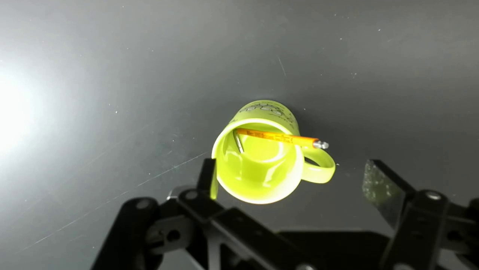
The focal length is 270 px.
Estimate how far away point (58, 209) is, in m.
0.44
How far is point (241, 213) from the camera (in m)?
0.10
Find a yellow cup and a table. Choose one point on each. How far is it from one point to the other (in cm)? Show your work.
Yellow cup: pixel (258, 180), depth ≈ 30.4 cm
Table: pixel (94, 94), depth ≈ 36.6 cm
Gap in the image plane ≈ 23.9 cm
Depth gap = 36.6 − 30.4 = 6.2 cm
Distance = √(gap in the image plane² + depth gap²) = √(23.9² + 6.2²) = 24.7 cm
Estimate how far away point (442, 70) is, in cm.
29.5
